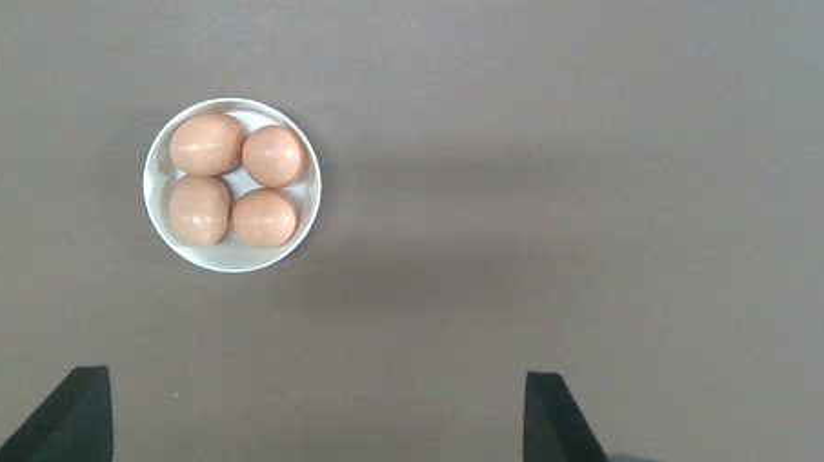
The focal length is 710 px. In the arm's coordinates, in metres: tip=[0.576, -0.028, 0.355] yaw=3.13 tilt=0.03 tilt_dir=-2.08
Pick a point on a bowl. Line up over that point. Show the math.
Bowl: at (233, 188)
Spot straight below the gripper: (346, 169)
Error right in the picture ≈ -0.079 m
Error up in the picture ≈ -0.009 m
Picture right, in the arm's axes = (cos(yaw), sin(yaw)) = (cos(3.13), sin(3.13)) = (-1.000, 0.012)
Picture up, in the arm's axes = (-sin(yaw), cos(yaw)) = (-0.012, -1.000)
Move = error right × picture right + error up × picture up = -0.079 × (-1.000, 0.012) + (-0.009) × (-0.012, -1.000) = (0.079, 0.008) m
New position = tip + move = (0.576, -0.028) + (0.079, 0.008) = (0.655, -0.020) m
Length of the move = √(0.079² + 0.008²) = 0.079 m
Lined up to begin with (within 0.02 m)? 0.079 ≥ 0.02, so no
